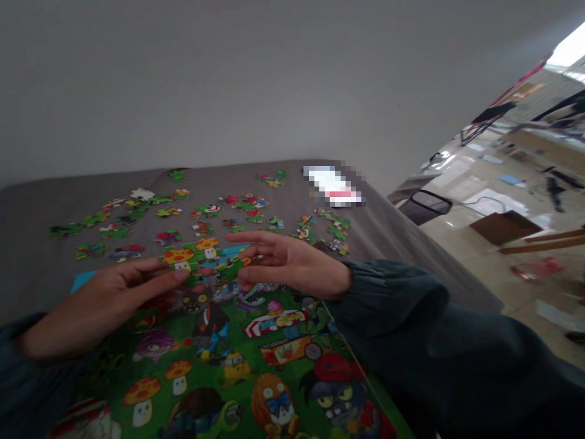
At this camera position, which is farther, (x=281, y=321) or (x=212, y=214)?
(x=212, y=214)

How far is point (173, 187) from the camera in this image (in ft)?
1.132

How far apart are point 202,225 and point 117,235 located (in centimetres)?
12.0

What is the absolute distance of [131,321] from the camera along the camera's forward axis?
19.1cm

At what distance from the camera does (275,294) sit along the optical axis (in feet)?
0.826

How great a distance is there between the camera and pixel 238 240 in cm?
22.2

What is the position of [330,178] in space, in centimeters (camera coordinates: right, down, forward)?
(8.2, -12.0, 44.9)

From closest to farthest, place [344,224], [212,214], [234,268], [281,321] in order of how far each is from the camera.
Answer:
[234,268], [281,321], [212,214], [344,224]

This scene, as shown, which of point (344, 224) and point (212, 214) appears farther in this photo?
point (344, 224)

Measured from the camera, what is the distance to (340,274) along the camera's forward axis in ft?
0.631

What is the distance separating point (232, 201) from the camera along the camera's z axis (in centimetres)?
35.7

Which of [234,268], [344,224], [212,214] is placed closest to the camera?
[234,268]

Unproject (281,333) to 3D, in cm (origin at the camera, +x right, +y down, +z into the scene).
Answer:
(-1.3, 17.5, 22.3)

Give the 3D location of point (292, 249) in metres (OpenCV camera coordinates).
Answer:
(-0.001, 0.042, 0.204)

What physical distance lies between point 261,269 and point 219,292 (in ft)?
0.321

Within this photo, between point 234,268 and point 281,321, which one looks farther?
point 281,321

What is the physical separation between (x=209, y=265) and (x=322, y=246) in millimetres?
189

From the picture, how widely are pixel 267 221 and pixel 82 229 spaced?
0.279 meters

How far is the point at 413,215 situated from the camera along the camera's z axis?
136.2 centimetres

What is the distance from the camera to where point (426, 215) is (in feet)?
4.313

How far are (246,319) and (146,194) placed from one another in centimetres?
30.6

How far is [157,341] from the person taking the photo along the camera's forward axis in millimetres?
185

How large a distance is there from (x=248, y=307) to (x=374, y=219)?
0.307 metres
